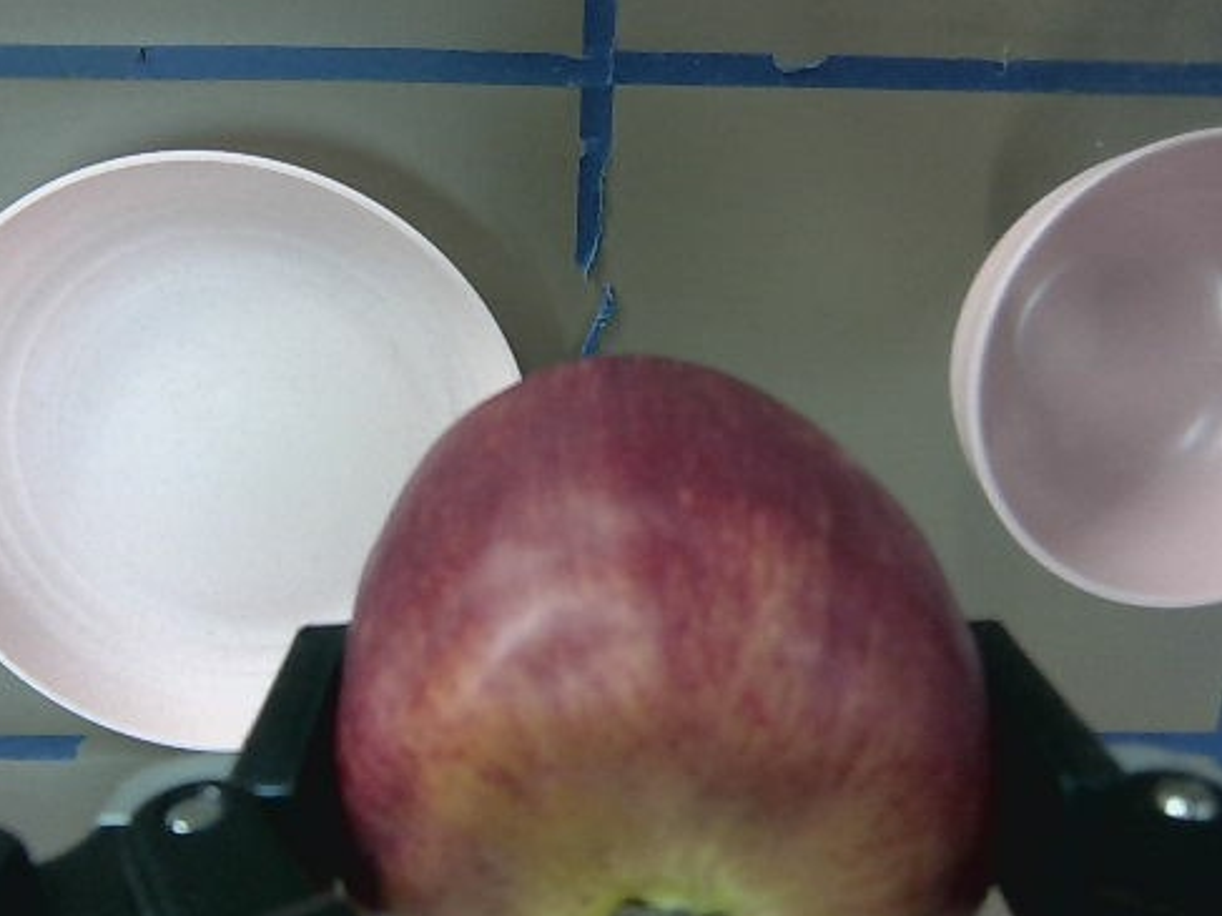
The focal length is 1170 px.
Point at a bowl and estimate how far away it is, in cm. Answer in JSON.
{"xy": [1125, 317], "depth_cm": 37.5}
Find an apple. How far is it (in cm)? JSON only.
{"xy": [661, 713], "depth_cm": 10.4}
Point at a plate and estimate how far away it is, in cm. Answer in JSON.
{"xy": [181, 375], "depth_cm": 37.8}
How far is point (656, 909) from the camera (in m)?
0.110
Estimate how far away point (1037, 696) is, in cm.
12.8
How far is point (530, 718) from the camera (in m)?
0.105
